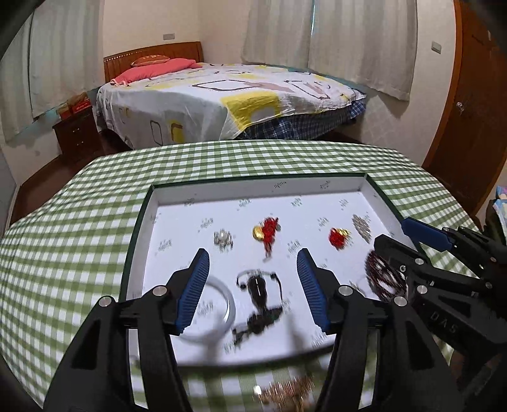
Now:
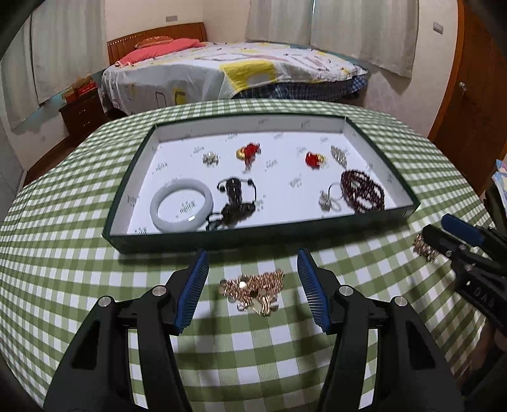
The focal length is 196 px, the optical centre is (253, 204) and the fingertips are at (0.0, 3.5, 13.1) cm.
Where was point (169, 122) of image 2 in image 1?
[169, 182]
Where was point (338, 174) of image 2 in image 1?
[363, 253]
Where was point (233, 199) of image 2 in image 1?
[260, 306]
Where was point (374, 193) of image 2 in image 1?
[398, 275]
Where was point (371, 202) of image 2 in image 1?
[395, 286]
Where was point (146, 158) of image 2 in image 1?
[146, 233]
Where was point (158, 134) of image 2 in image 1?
[157, 196]
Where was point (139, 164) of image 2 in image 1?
[139, 244]
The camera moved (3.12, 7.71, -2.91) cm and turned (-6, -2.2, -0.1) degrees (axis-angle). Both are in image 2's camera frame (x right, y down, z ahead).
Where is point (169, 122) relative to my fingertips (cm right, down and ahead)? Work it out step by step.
Same point in image 1: (169, 182)
Lens distortion: too large to triangulate
Estimated depth: about 26.9 cm
Right of the camera: about -13.4 cm
Down from the camera: about -13.0 cm
Offset = (right, down, depth) - fingertips = (-13.4, -13.0, 26.9) - (0.0, 3.5, 13.1) = (-13.4, -16.5, 13.8) cm
Between the fingers? no
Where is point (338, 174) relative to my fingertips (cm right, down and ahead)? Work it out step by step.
Same point in image 1: (363, 253)
Lens distortion: too large to triangulate
Estimated depth: about 23.9 cm
Right of the camera: about 11.1 cm
Down from the camera: about -3.9 cm
Offset = (right, down, depth) - fingertips = (11.1, -3.9, 23.9) - (0.0, 3.5, 13.1) = (11.1, -7.4, 10.8) cm
Between the fingers? no
